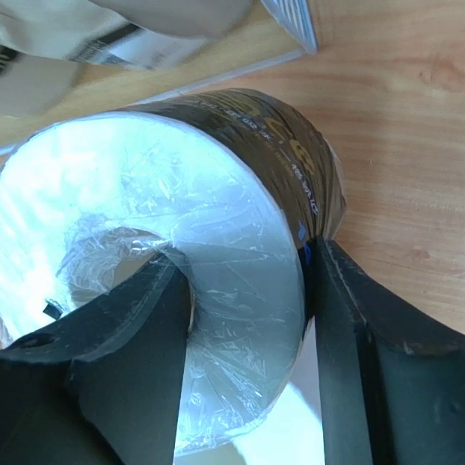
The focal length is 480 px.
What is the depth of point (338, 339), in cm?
8.5
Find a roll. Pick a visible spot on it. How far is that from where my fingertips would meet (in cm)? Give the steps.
Where the fingertips would meet: pixel (247, 249), depth ≈ 14.9 cm
Roll: pixel (193, 176), depth ≈ 12.4 cm
Forward = object depth - fingertip depth = 12.4 - 14.9 = -2.5 cm
Right of the fingertips ≈ -1.4 cm
Down from the fingertips ≈ -2.2 cm
Straight-line distance = √(forward² + right² + down²) = √((-2.5)² + (-1.4)² + (-2.2)²) = 3.6 cm
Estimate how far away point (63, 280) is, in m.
0.139
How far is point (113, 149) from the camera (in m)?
0.127
